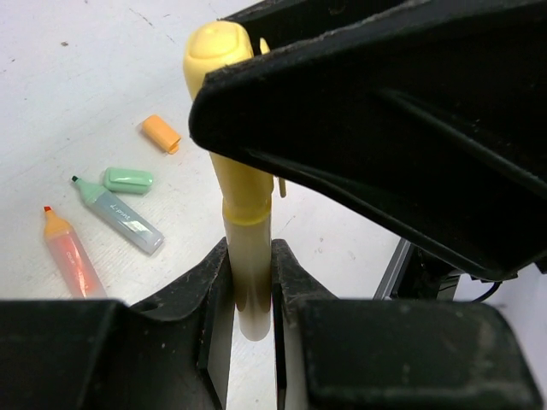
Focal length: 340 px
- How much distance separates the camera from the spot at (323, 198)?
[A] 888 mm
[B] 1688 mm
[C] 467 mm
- C
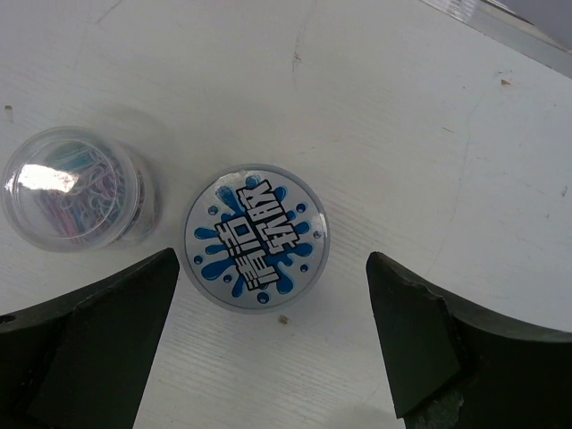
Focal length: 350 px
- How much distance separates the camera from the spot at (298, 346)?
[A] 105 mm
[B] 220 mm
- B
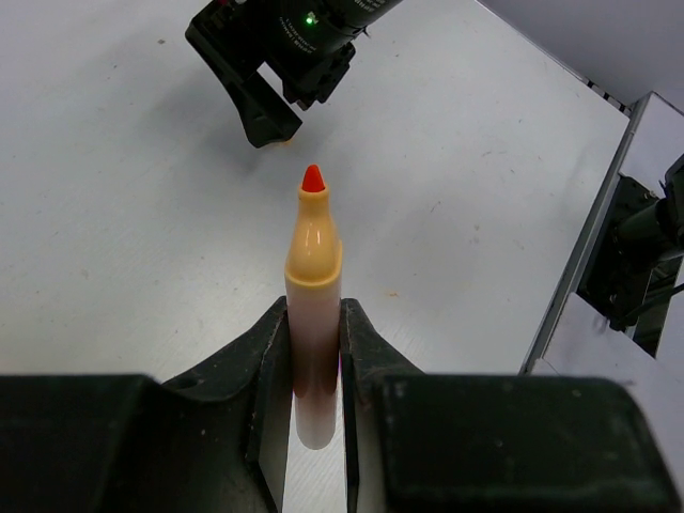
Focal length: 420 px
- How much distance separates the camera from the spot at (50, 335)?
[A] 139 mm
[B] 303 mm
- B
